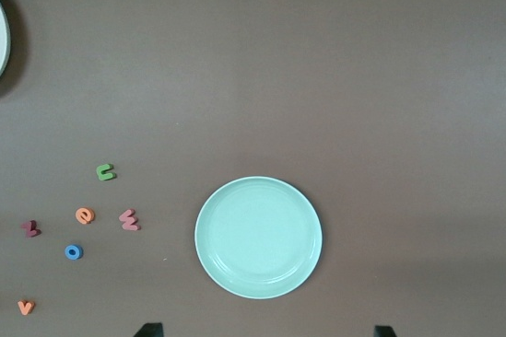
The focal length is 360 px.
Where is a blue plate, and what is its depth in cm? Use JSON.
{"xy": [257, 227], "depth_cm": 57.5}
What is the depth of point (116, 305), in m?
0.615
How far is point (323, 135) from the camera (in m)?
0.550
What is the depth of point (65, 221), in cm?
59.0
